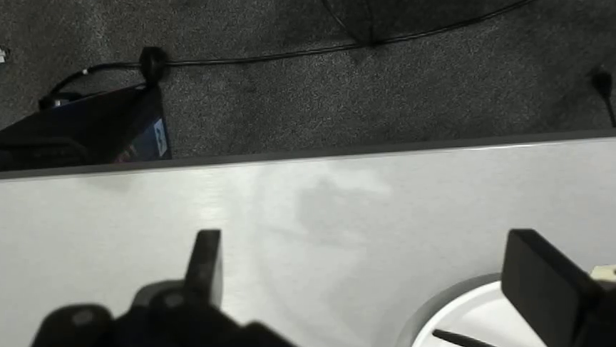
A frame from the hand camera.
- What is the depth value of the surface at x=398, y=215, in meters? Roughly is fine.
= 0.52
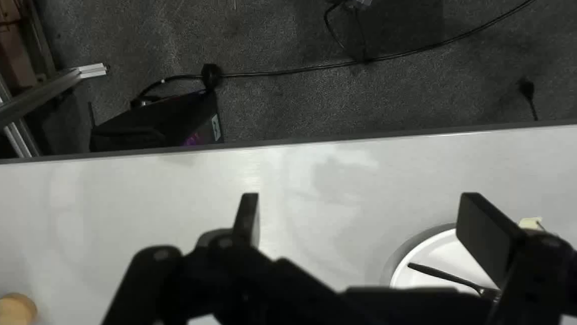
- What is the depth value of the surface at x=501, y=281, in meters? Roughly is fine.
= 0.13
